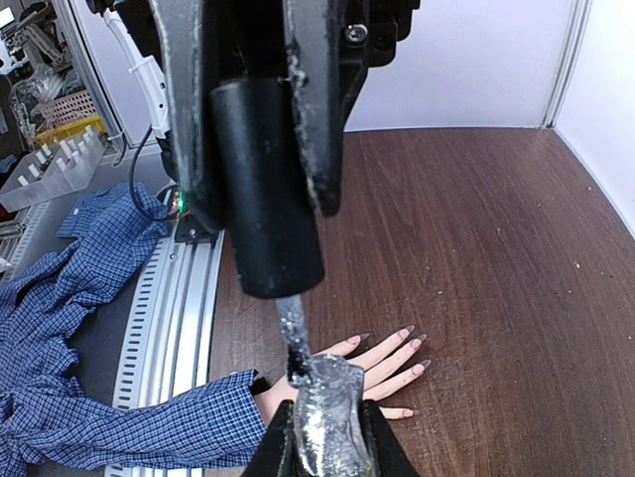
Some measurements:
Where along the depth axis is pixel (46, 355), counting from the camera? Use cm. It's 33.5 cm away.
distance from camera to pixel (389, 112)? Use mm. Looks like 659 mm.
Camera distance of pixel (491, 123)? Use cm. It's roughly 69.0 cm from the lens.
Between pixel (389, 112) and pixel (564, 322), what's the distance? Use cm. It comes to 51.1 cm.
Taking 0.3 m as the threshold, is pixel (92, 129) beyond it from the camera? Yes
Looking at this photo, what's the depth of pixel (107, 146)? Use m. Approximately 0.676 m.
